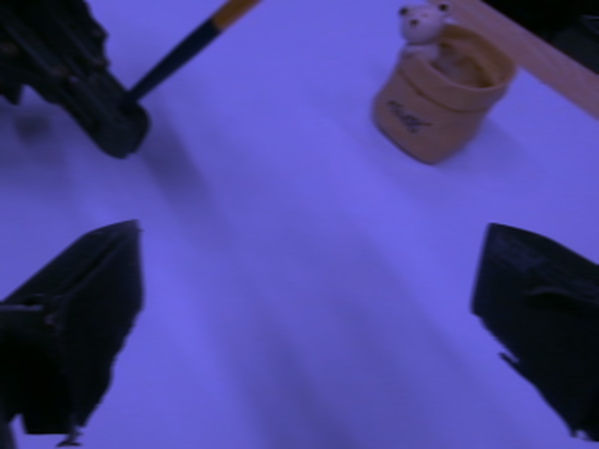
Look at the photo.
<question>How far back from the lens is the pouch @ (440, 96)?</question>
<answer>About 28.4 cm from the camera.</answer>
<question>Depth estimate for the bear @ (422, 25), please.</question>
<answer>Around 27.2 cm.</answer>
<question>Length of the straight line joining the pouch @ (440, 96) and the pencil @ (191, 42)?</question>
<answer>approx 18.7 cm</answer>
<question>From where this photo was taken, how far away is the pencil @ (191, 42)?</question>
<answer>Approximately 15.9 cm.</answer>
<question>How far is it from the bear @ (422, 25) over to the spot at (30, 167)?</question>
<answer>I'd say 29.9 cm.</answer>
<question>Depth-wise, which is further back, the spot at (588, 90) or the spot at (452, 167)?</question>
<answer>Looks like the spot at (588, 90).</answer>
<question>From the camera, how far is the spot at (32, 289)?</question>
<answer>Somewhere near 6.2 cm.</answer>
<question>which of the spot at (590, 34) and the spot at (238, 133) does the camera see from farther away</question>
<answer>I'd go with the spot at (590, 34).</answer>
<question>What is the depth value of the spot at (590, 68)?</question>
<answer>Depth: 153.1 cm.</answer>
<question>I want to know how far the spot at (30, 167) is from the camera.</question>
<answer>29.4 cm or so.</answer>
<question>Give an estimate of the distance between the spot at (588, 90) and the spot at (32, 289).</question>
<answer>Roughly 53.3 cm in a straight line.</answer>
